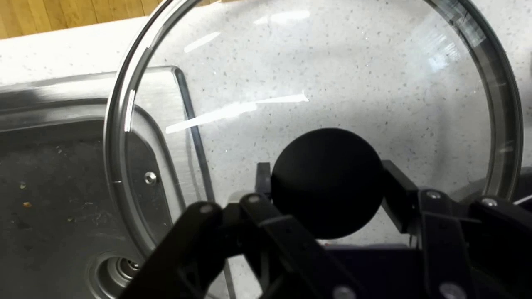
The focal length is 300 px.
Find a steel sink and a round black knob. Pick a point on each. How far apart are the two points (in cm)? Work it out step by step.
Steel sink: at (75, 166), depth: about 43.7 cm
Round black knob: at (326, 183), depth: about 14.9 cm
Difference in the image plane: about 30.7 cm
Depth difference = 43.7 - 14.9 = 28.8 cm
Straight-line distance = sqrt(difference in the image plane^2 + depth difference^2) = sqrt(30.7^2 + 28.8^2) = 42.1 cm
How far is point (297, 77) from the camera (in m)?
0.26
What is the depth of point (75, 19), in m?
1.09
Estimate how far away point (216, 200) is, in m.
0.30
